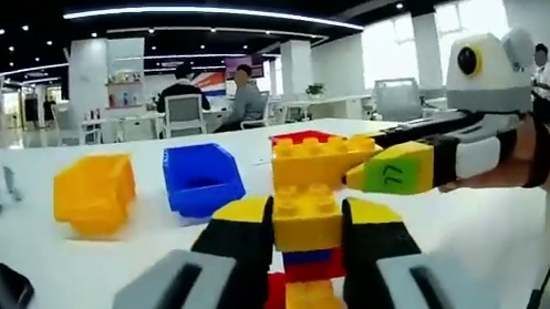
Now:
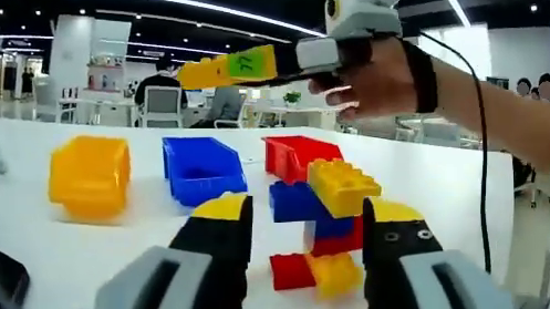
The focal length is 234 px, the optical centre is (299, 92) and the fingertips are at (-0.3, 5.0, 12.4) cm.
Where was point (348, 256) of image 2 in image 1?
[327, 284]
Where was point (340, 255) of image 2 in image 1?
[316, 282]
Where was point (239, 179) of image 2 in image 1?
[238, 185]
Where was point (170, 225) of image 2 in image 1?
[172, 237]
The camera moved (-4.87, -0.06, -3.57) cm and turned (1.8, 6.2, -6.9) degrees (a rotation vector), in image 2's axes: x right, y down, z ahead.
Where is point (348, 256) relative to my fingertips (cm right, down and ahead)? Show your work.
Same point in image 1: (327, 284)
Lens distortion: too large to triangulate
Estimated depth ≈ 15.5 cm
Right of the camera ≈ 4.0 cm
Down from the camera ≈ 13.5 cm
Offset = (right, down, depth) - fingertips = (4.0, 13.5, 15.5) - (-0.3, 5.0, 12.4) = (4.3, 8.5, 3.1) cm
If I closed now, would that point be between the fingertips? no
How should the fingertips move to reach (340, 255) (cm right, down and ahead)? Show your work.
Same point in image 1: (316, 282)
Lens distortion: too large to triangulate
Estimated depth ≈ 15.6 cm
Right of the camera ≈ 3.3 cm
Down from the camera ≈ 13.4 cm
Offset = (right, down, depth) - fingertips = (3.3, 13.4, 15.6) - (-0.3, 5.0, 12.4) = (3.6, 8.4, 3.2) cm
If I closed now, would that point be between the fingertips? no
